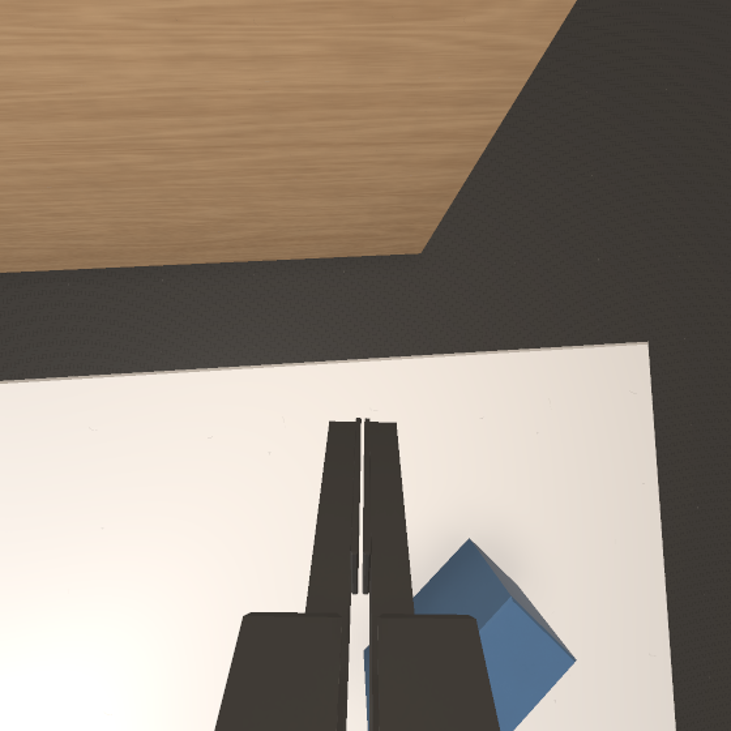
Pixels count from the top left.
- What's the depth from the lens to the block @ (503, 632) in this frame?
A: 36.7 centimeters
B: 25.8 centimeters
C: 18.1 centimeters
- C: 18.1 centimeters
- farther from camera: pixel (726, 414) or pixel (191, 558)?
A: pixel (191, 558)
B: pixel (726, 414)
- B: pixel (726, 414)
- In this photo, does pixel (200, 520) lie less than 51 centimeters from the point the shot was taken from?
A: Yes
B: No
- A: Yes
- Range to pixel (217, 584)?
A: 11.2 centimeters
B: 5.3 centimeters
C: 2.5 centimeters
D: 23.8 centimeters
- D: 23.8 centimeters
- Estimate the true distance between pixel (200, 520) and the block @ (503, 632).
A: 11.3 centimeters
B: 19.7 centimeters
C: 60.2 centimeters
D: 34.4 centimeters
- B: 19.7 centimeters
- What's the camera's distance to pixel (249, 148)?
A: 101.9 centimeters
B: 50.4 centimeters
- B: 50.4 centimeters
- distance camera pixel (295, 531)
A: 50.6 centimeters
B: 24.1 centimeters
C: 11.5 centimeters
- B: 24.1 centimeters
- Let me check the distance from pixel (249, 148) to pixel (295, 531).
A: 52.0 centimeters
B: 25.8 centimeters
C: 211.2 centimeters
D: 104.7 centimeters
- A: 52.0 centimeters
